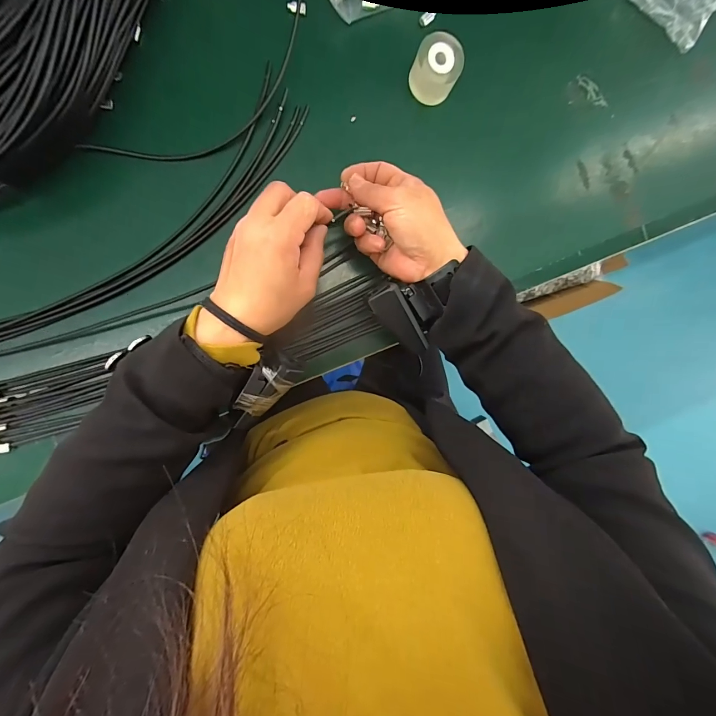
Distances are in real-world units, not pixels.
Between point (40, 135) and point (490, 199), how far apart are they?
0.546 metres

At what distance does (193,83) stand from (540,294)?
86.0cm

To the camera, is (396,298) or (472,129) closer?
(396,298)

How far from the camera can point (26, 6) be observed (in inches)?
10.19

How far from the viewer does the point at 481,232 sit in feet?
1.877

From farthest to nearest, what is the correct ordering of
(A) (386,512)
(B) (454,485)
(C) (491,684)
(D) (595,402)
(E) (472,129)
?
(E) (472,129), (D) (595,402), (B) (454,485), (A) (386,512), (C) (491,684)

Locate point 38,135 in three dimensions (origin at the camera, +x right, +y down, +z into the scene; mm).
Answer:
(-264, -184, 285)

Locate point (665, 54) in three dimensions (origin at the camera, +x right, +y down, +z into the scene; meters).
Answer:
(0.330, -0.326, 0.371)

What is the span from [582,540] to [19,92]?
508 millimetres

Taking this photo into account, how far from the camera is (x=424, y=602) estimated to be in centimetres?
15.4

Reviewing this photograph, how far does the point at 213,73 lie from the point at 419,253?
1.173 ft

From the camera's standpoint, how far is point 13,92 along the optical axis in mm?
270

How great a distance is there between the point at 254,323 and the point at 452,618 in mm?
205

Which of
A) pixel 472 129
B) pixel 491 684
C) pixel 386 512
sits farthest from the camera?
pixel 472 129

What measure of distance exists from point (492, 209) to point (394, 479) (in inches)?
19.83

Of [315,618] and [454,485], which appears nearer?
[315,618]

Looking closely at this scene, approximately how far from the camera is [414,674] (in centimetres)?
14.1

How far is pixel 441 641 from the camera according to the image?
0.145 m

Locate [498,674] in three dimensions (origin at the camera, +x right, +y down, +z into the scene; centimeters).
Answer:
(5.6, 12.5, 13.7)

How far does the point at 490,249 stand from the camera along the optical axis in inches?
22.53

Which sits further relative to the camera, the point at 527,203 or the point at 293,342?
the point at 527,203

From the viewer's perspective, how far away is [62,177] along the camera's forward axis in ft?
1.135

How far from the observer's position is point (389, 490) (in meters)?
0.197
